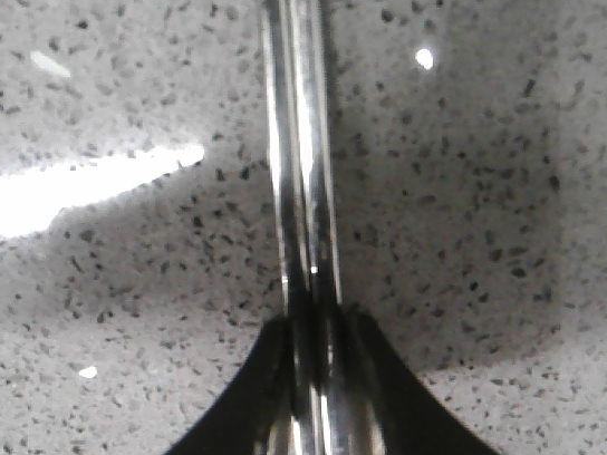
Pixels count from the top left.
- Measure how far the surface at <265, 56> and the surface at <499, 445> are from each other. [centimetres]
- approximately 10.7 centimetres
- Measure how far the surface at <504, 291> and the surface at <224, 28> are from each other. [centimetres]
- approximately 7.9 centimetres
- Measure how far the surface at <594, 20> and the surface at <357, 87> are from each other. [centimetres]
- approximately 4.5 centimetres
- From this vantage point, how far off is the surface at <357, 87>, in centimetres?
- approximately 10.2 centimetres
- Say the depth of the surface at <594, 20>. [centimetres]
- approximately 10.0 centimetres
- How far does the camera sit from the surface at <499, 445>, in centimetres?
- approximately 13.6 centimetres
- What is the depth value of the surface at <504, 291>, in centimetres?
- approximately 12.0 centimetres
